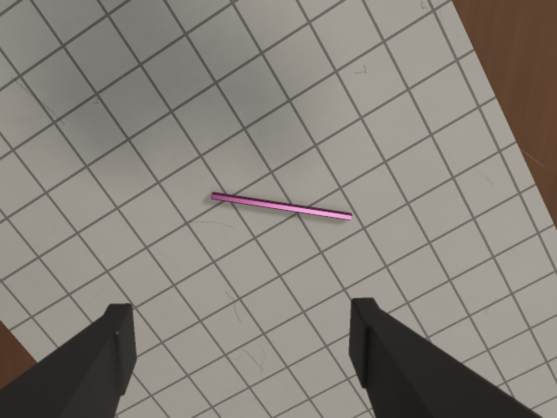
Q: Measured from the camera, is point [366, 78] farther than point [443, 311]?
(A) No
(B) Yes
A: A
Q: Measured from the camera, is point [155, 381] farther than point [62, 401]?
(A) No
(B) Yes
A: B
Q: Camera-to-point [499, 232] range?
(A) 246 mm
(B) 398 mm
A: A
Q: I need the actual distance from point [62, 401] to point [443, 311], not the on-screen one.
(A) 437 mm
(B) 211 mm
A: B
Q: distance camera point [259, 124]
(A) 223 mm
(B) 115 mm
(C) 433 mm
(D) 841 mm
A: A
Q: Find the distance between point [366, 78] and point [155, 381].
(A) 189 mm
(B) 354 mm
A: A
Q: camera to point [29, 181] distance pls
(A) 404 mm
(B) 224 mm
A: B
